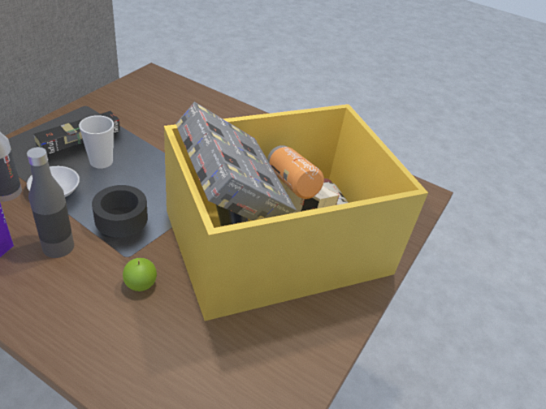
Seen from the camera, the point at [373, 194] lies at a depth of one hundred seven centimetres.
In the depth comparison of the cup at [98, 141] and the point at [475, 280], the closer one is the cup at [98, 141].
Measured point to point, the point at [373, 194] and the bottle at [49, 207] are sixty-two centimetres apart.
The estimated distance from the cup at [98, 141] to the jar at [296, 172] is forty-eight centimetres.
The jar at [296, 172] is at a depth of ninety-five centimetres.
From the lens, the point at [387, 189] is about one hundred two centimetres away.
